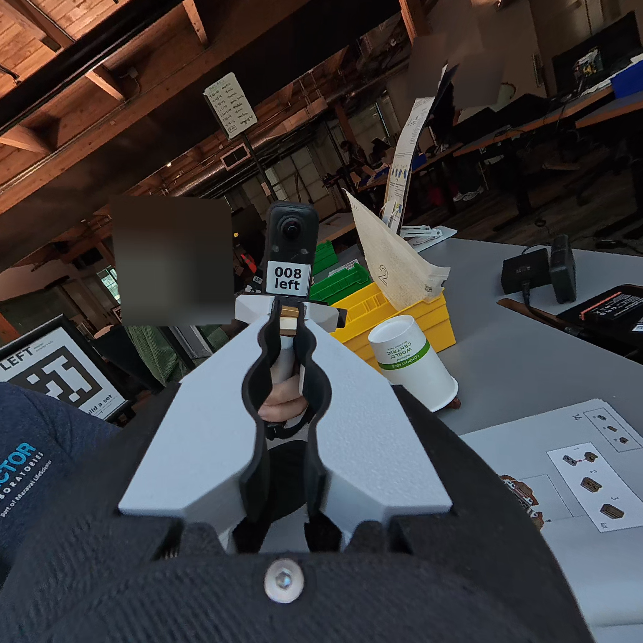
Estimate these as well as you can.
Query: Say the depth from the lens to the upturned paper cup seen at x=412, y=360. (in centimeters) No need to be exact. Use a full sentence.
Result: From the lens, the upturned paper cup seen at x=412, y=360 is about 42 cm away.
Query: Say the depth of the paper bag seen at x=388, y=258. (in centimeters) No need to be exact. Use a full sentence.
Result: From the lens, the paper bag seen at x=388, y=258 is about 59 cm away.
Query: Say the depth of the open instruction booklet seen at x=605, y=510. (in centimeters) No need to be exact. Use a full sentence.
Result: From the lens, the open instruction booklet seen at x=605, y=510 is about 27 cm away.
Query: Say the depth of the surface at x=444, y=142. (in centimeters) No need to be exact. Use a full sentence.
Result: From the lens, the surface at x=444, y=142 is about 392 cm away.
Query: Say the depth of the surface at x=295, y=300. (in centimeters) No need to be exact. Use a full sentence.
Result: From the lens, the surface at x=295, y=300 is about 27 cm away.
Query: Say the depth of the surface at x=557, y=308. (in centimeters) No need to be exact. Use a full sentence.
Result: From the lens, the surface at x=557, y=308 is about 54 cm away.
